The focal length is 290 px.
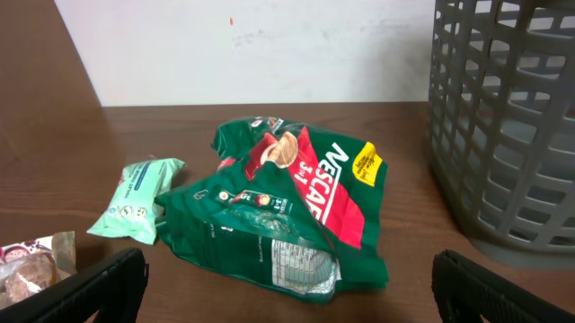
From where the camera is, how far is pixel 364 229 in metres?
0.290

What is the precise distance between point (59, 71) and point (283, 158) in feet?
1.871

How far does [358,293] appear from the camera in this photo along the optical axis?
25.9 cm

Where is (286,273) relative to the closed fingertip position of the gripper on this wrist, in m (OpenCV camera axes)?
(-0.002, 0.059, 0.148)

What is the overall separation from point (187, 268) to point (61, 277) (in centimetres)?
10.7

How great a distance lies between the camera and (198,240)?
0.262 metres

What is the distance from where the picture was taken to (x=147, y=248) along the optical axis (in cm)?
32.0

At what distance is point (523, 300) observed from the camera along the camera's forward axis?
0.061 m

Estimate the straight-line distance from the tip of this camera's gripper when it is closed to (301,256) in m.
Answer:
0.142

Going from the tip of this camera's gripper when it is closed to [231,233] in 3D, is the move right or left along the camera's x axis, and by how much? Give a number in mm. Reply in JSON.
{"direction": "left", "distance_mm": 47}

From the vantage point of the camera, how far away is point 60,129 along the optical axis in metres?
0.591

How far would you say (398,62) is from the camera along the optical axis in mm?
554

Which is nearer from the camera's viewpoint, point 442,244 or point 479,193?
point 479,193

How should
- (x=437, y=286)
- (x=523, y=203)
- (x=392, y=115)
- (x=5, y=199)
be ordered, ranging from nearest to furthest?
(x=437, y=286) < (x=523, y=203) < (x=5, y=199) < (x=392, y=115)

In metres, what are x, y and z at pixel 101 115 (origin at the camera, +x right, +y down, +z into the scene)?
(-0.422, -0.105, 0.648)

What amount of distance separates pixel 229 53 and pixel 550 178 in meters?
0.537

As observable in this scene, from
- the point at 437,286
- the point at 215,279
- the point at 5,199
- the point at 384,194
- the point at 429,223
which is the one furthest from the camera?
the point at 5,199

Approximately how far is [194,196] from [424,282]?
22.2cm

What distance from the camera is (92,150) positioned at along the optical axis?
0.518 m

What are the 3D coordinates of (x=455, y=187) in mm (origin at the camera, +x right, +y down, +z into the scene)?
(174, 26, 303)

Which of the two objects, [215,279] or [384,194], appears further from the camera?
[384,194]

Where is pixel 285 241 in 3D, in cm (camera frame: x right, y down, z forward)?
(-0.3, 6.2, 22.8)

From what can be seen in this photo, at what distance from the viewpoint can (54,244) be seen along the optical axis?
278 millimetres

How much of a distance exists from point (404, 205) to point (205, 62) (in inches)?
18.64

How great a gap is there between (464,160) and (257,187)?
0.193 metres

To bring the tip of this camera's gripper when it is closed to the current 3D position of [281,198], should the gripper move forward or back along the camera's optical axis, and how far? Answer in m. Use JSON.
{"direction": "forward", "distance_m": 0.151}

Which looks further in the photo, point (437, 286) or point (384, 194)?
point (384, 194)
